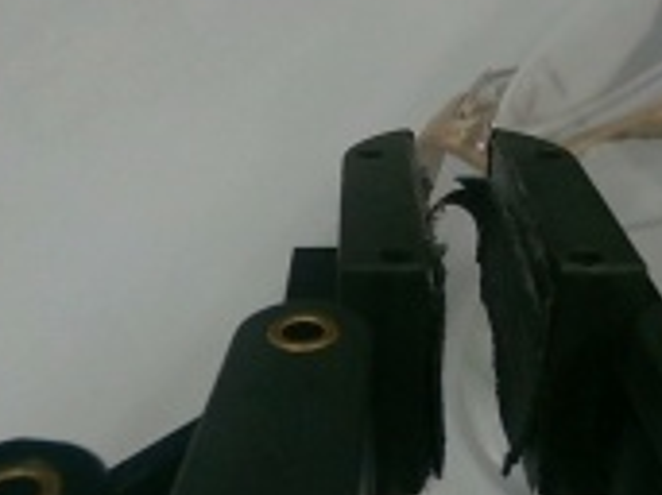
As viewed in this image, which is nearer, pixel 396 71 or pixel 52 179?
pixel 52 179

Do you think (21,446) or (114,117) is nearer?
(21,446)

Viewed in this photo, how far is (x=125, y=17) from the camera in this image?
334 millimetres

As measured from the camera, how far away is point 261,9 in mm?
338

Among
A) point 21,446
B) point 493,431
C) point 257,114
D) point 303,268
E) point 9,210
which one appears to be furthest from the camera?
point 257,114

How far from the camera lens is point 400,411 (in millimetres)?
85

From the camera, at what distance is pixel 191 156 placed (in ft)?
0.974

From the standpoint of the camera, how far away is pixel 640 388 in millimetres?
73

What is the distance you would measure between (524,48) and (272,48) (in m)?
0.100

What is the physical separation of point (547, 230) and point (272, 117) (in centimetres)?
22.9

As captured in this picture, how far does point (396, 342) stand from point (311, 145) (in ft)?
0.730

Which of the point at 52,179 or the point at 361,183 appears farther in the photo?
the point at 52,179

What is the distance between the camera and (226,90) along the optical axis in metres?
0.313

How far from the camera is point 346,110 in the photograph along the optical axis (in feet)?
1.018

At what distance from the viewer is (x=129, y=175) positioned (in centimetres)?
29.2

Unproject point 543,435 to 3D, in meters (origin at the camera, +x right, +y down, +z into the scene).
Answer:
(0.022, 0.019, 0.085)

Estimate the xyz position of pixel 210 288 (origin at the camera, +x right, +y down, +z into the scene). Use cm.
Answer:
(-3.7, 1.3, 26.9)

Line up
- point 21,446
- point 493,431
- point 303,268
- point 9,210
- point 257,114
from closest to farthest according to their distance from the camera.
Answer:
point 21,446
point 303,268
point 493,431
point 9,210
point 257,114

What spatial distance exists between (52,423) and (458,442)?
116 millimetres

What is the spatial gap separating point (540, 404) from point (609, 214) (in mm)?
22

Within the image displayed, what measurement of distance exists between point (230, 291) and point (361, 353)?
19.8 centimetres

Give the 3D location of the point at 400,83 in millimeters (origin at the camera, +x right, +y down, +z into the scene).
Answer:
(27, -63, 318)

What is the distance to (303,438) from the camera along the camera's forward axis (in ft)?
0.209
